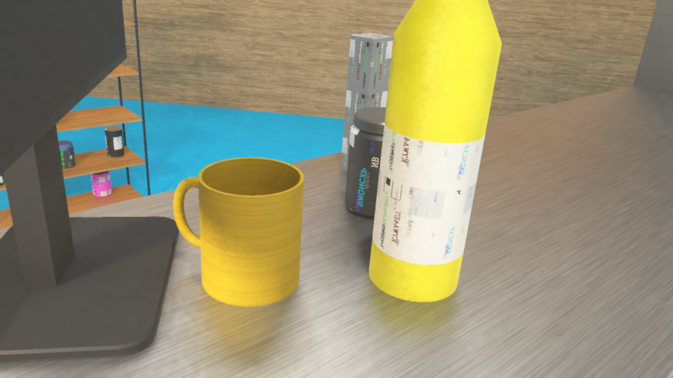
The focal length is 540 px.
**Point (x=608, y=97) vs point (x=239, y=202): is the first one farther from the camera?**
yes

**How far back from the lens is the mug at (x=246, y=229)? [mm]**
446

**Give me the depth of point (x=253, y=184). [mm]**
526

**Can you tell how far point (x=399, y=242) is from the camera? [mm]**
484

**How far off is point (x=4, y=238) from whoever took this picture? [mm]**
536

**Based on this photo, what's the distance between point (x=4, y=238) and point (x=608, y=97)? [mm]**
1371

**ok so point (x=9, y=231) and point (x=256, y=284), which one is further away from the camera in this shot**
point (x=9, y=231)

